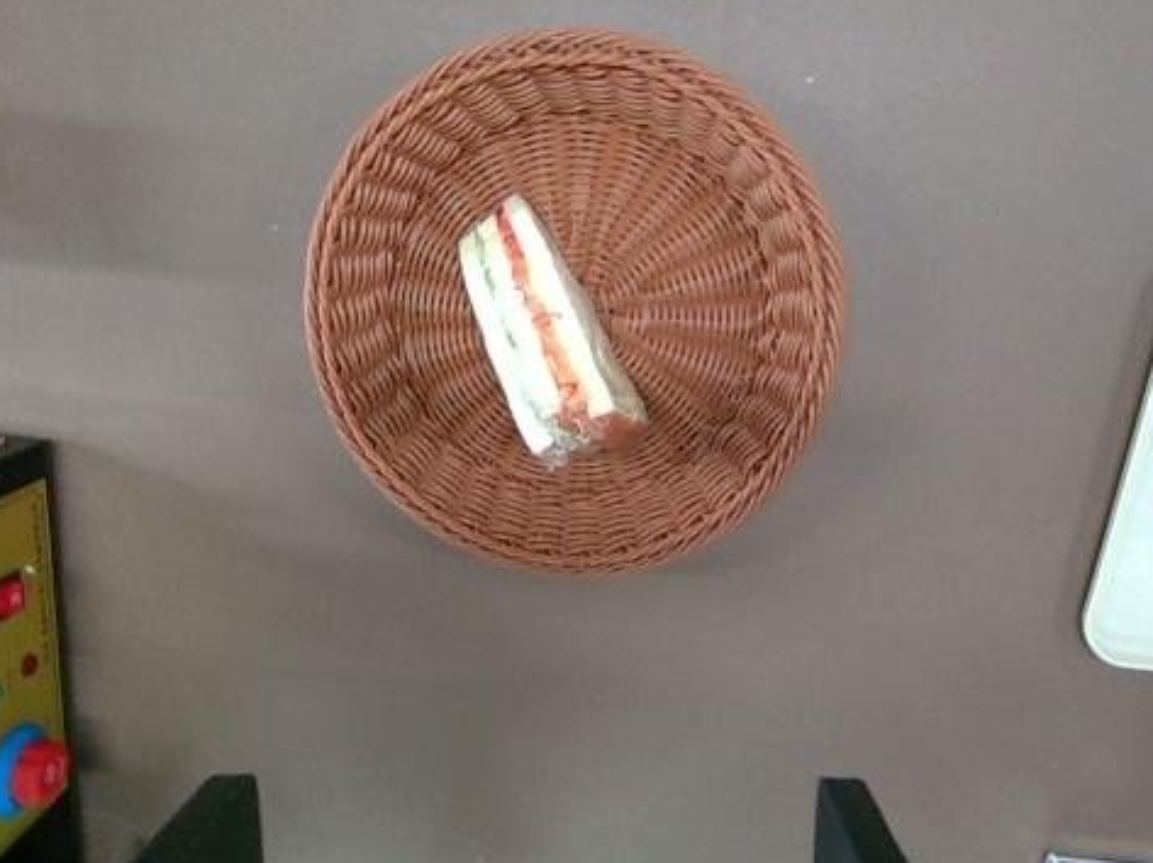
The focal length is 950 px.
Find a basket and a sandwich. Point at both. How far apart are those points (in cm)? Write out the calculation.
Basket: pixel (730, 257), depth: about 54.0 cm
Sandwich: pixel (542, 337), depth: about 46.6 cm
Offset in the image plane: about 11.7 cm
Depth offset = 54.0 - 46.6 = 7.4 cm
Straight-line distance = sqrt(offset in the image plane^2 + depth offset^2) = sqrt(11.7^2 + 7.4^2) = 13.8 cm
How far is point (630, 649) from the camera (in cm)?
63.2
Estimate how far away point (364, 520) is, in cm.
61.2
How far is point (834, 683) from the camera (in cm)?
63.3
